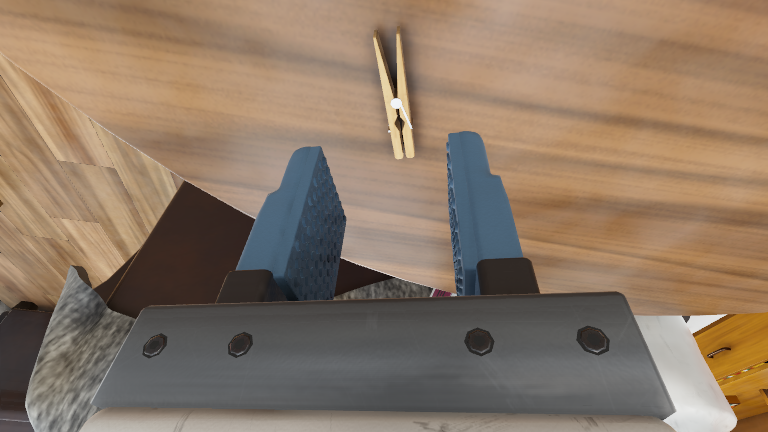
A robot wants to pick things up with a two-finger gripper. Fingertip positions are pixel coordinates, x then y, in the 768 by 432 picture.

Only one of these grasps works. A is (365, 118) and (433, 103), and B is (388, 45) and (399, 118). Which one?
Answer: A

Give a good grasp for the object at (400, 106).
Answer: [[366, 101], [429, 93]]

